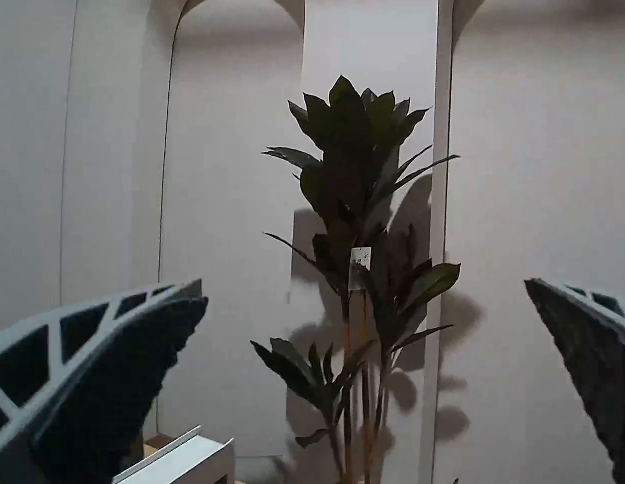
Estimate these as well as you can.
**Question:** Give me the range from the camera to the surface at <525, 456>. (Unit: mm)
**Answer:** 1646 mm

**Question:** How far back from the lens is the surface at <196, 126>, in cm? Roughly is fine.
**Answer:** 215 cm

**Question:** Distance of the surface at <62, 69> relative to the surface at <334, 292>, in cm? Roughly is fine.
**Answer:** 164 cm

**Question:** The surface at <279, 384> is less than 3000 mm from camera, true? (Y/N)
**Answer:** Y

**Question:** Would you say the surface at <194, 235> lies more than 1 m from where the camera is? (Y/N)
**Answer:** Y

